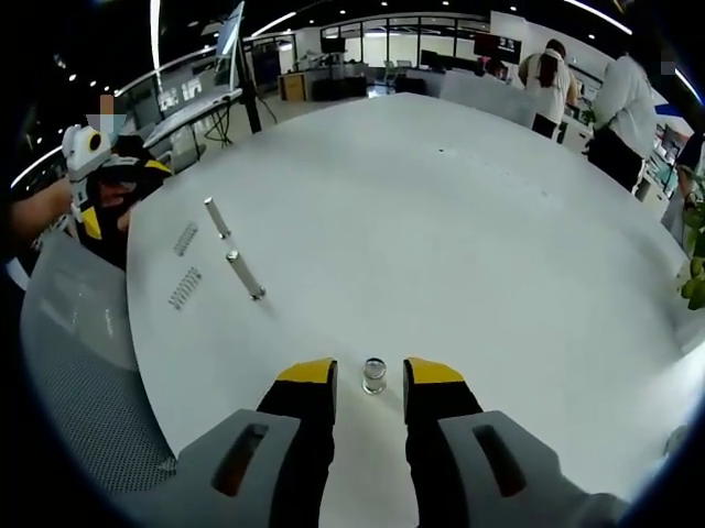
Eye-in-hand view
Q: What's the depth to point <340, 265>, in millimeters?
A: approximately 229 millimeters
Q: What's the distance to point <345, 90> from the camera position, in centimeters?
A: approximately 399.7 centimeters
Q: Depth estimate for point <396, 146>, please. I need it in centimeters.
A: approximately 42.5 centimeters
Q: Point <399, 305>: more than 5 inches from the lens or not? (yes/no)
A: yes
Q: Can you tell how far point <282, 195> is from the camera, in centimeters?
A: approximately 31.9 centimeters
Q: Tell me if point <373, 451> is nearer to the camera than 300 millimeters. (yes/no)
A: yes
